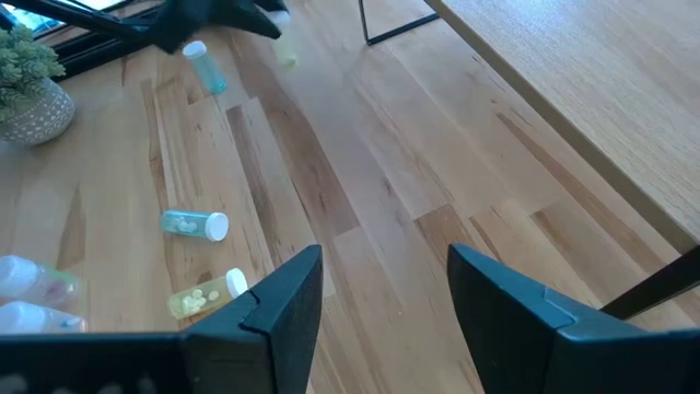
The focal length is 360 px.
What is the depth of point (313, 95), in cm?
43.5
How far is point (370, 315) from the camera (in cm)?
28.9
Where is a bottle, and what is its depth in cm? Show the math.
Position in the image: (217, 291)
Edge pixels: (170, 312), (246, 279)
Size in the image = sqrt((246 - 170)^2 + (312 - 279)^2) = 83 px
Actual size: about 6.8 cm
Depth = focal length * actual size / size in the image = 360 * 6.8 / 83 = 29.5 cm
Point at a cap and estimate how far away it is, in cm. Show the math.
Position in the image: (18, 268)
Edge pixels: (19, 257), (19, 294)
Size in the image = 294 - 257 = 37 px
Actual size: about 3.1 cm
Depth = focal length * actual size / size in the image = 360 * 3.1 / 37 = 30.2 cm
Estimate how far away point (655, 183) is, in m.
0.151
